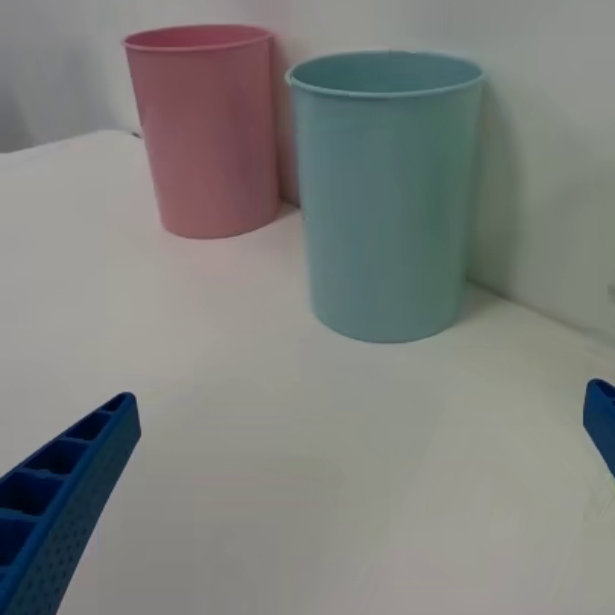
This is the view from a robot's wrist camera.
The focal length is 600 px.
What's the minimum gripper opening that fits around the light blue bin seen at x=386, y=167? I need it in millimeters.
143
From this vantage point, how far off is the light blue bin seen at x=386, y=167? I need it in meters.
0.451
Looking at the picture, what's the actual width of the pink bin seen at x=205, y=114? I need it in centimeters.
14.9
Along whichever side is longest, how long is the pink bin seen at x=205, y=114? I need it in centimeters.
26.4
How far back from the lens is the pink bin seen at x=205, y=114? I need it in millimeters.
646
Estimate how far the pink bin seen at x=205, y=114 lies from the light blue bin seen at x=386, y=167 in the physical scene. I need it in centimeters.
28.1
